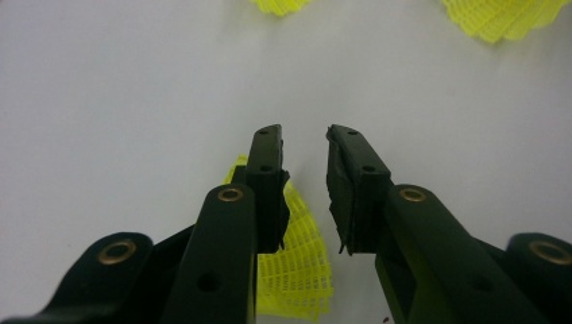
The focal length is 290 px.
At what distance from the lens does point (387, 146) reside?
0.15m

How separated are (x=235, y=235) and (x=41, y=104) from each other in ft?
0.73

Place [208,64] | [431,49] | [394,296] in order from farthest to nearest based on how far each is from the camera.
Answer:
1. [208,64]
2. [431,49]
3. [394,296]

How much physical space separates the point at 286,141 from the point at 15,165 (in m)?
0.18

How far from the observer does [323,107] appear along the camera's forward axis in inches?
6.36

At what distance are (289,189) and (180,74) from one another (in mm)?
107

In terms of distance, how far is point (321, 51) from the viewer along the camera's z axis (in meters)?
0.17

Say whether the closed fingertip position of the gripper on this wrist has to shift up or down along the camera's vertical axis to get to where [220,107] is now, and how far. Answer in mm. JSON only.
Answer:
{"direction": "up", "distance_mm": 28}

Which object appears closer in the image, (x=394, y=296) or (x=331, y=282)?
(x=394, y=296)

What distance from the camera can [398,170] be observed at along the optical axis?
143mm

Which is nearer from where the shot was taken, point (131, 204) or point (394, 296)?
point (394, 296)

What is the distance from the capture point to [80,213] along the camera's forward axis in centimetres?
17.0

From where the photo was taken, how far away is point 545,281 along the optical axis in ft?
0.18

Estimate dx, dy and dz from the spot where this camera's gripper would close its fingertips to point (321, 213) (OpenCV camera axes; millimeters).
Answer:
(12, 30, 33)

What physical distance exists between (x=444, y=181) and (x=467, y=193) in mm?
11

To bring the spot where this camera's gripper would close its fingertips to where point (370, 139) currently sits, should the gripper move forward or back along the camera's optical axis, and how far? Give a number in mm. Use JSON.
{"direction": "forward", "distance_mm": 43}

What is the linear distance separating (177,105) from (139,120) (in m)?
0.03

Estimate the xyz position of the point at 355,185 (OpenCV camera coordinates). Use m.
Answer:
(0.020, 0.007, 0.083)

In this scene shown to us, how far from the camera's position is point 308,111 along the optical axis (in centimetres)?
16.3

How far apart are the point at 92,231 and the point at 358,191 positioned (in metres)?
0.16

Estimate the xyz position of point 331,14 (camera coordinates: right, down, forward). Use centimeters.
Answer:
(2.8, -9.2, 18.1)

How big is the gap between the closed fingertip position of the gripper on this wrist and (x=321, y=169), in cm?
4.5

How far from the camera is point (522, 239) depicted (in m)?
0.06

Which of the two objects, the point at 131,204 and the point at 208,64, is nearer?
the point at 131,204

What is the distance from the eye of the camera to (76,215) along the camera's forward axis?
17.0 cm

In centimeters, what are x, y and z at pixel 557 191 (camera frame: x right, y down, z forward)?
(11.8, 1.3, 12.7)

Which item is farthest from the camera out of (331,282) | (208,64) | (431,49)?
(208,64)
